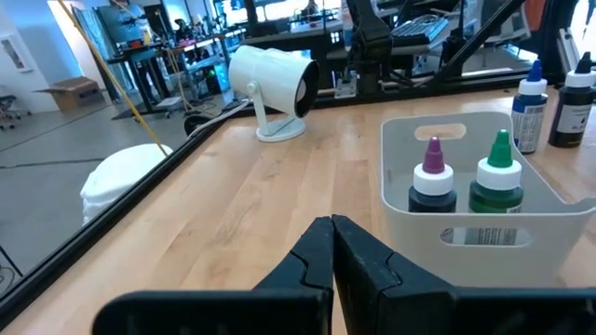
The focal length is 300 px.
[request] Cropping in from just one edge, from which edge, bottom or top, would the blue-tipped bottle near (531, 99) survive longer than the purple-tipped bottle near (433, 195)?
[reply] bottom
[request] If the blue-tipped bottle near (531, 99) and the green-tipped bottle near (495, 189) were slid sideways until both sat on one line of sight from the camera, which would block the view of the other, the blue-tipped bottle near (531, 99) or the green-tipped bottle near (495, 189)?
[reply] the green-tipped bottle
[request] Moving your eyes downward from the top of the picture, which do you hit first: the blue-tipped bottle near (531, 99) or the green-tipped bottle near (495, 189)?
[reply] the blue-tipped bottle
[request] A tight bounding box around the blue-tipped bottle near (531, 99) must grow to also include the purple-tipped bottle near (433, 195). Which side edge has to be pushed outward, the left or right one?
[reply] left
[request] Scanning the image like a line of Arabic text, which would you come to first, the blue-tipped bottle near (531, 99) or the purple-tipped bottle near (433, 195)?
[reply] the blue-tipped bottle
